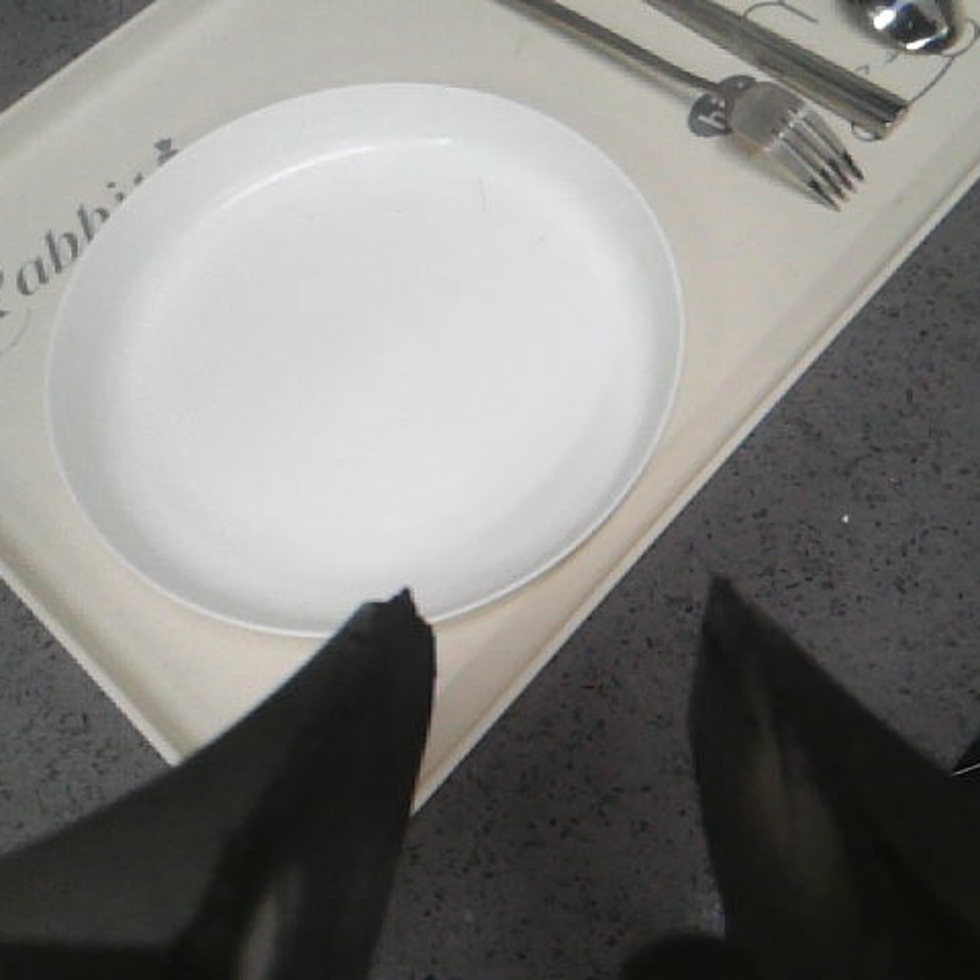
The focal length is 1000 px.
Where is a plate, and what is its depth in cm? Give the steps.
Pixel: (366, 348)
Edges: (48, 396), (682, 317)
Apparent size = √((682 − 48)² + (396 − 317)²) = 639 px
Physical size ≈ 18.4 cm
Distance from the camera = focal length × physical size ÷ apparent size = 1000 × 18.4 ÷ 639 = 28.8 cm
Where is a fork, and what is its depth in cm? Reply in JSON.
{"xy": [770, 121], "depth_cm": 32.9}
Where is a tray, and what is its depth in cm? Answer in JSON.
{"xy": [778, 270], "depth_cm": 31.5}
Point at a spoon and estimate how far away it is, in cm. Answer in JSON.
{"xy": [923, 31], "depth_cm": 35.1}
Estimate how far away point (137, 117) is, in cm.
35.6
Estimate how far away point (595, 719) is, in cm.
26.0
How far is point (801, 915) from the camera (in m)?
0.089
